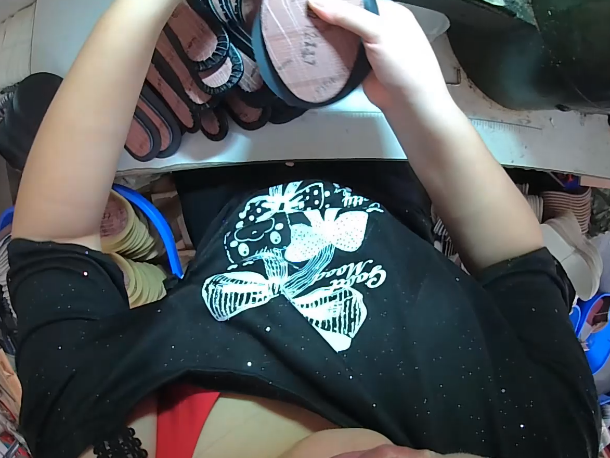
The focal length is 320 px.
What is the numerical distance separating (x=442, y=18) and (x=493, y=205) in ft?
0.835

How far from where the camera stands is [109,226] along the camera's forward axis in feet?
1.337

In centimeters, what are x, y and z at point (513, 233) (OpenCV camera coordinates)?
(19.5, 0.2, 25.2)

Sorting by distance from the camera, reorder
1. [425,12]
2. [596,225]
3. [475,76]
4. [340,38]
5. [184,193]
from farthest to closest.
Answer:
[596,225]
[184,193]
[475,76]
[425,12]
[340,38]

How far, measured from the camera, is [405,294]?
195 mm

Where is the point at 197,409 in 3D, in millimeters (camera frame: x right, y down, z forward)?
(-67, 113, 169)

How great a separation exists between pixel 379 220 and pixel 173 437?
23.1 centimetres

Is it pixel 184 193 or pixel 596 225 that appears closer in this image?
pixel 184 193

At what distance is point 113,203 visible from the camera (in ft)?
1.353

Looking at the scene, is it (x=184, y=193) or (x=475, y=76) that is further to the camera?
(x=184, y=193)

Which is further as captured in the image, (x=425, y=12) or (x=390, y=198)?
(x=390, y=198)

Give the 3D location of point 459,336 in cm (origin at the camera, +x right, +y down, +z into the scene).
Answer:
(9.9, 6.6, 17.7)

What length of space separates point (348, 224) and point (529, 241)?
0.612ft

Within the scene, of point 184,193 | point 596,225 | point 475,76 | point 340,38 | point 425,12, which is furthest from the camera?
point 596,225

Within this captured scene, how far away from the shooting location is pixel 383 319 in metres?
0.196

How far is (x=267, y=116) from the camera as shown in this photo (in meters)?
0.379

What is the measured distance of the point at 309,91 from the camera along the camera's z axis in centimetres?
24.5

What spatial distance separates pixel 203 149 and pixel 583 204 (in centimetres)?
102.3

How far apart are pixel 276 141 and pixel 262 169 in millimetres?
60

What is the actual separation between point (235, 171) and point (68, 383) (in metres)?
0.385

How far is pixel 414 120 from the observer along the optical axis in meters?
0.219

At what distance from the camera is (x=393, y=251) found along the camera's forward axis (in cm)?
23.7

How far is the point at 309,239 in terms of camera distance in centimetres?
29.2
